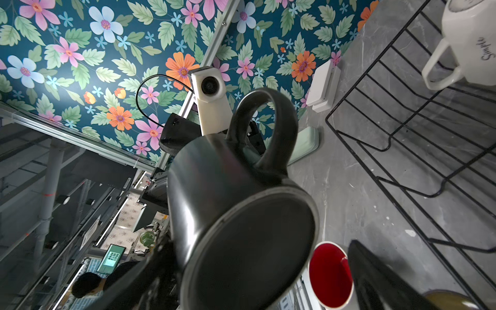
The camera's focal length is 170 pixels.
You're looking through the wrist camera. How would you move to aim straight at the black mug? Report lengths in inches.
0.2 to the left and 1.0 up
